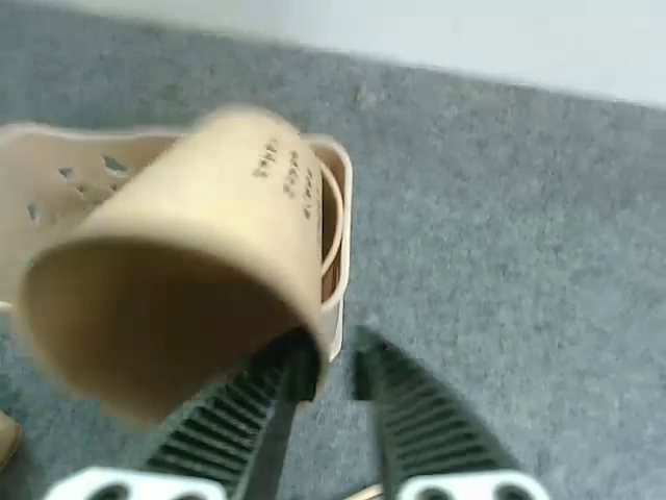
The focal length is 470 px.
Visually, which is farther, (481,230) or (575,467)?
(481,230)

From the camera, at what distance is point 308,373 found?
0.120 meters

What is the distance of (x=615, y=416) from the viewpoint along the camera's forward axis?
31.0 centimetres

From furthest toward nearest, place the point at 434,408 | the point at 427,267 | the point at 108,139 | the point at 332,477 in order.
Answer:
1. the point at 427,267
2. the point at 332,477
3. the point at 108,139
4. the point at 434,408

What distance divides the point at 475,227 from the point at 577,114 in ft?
0.463

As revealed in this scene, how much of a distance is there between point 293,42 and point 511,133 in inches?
7.93

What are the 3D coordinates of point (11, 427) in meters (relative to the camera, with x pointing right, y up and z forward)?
(-0.200, -0.106, 0.281)

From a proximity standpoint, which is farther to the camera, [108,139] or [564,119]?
[564,119]

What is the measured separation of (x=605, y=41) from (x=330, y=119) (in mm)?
213

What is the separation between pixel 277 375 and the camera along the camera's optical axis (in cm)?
10.7

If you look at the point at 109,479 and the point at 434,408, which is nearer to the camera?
the point at 109,479

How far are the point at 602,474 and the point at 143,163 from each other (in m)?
0.322

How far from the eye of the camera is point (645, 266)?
0.348 metres

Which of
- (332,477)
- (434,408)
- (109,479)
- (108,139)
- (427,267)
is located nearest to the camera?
(109,479)

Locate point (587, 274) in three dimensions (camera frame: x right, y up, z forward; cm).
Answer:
(17.7, -1.7, 34.4)

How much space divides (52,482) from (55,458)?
1.4cm

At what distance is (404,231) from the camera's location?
35.3 cm

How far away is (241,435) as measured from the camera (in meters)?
0.089

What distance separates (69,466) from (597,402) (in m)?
0.341

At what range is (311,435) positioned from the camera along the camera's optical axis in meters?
0.301

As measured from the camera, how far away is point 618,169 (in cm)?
37.6

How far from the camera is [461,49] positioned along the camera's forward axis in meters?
0.381

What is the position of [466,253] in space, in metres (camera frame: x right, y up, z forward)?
(0.090, -0.002, 0.348)
